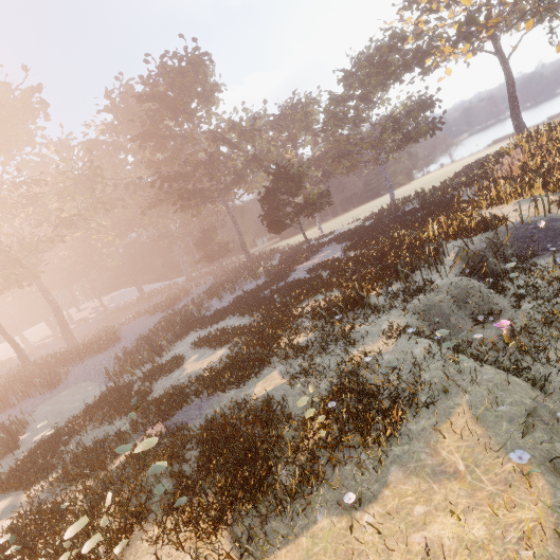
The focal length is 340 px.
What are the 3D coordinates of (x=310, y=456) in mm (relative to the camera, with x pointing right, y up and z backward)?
(647, -3741, -7040)

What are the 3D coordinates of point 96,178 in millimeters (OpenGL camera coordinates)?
(-24608, 13572, -45752)

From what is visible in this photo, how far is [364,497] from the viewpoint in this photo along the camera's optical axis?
19.2 feet

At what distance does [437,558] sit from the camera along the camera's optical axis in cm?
454

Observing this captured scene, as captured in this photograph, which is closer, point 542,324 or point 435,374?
point 435,374

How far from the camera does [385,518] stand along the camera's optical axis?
17.5 ft

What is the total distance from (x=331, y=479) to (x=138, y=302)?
63843 mm

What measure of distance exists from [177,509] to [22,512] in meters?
7.11

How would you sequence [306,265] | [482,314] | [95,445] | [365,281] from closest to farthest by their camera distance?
[482,314]
[95,445]
[365,281]
[306,265]

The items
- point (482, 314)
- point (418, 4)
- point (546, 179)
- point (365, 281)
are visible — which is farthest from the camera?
point (418, 4)

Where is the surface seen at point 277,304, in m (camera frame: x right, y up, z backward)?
(-0.13, -1.49, -20.23)

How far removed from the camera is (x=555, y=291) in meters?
11.1

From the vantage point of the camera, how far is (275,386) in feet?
36.4

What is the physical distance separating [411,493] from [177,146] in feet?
155

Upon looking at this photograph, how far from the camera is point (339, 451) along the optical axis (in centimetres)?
712

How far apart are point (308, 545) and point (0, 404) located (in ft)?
101

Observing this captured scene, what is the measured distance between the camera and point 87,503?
8.98 metres

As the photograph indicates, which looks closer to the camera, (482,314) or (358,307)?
(482,314)

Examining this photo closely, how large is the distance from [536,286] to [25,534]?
17.2 metres

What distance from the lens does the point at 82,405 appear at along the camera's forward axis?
19.2 metres

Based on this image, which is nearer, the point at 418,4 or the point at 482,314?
the point at 482,314

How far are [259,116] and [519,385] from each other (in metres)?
44.1

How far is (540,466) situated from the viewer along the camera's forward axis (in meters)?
5.11
